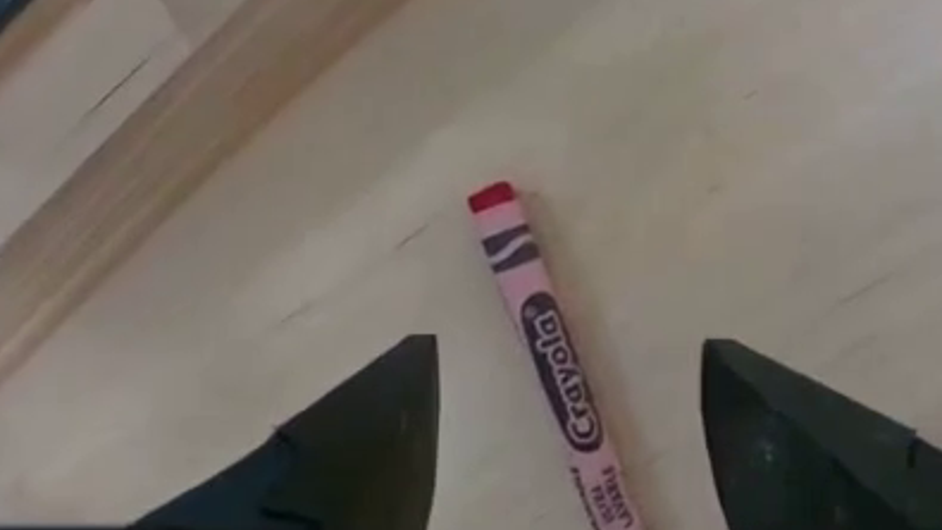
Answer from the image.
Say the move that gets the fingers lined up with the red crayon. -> Just 0.01 metres left and 0.01 metres up.
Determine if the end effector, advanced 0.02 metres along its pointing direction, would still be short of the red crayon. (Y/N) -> Y
